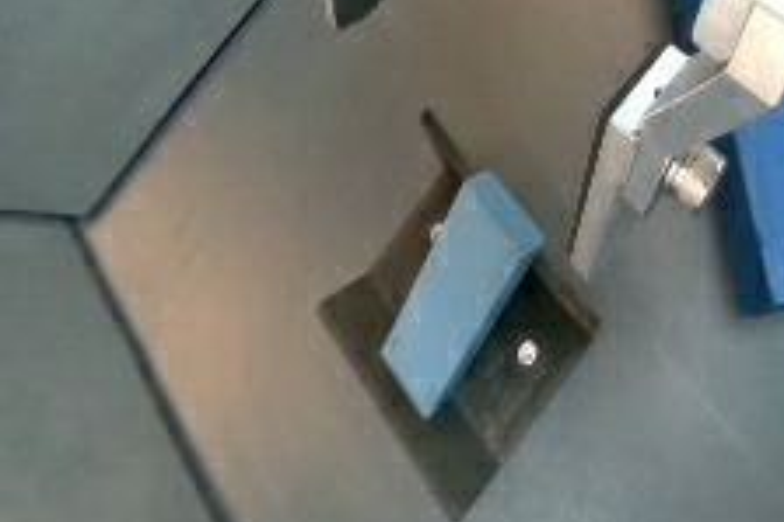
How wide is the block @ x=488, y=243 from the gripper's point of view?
roughly 1.7 inches
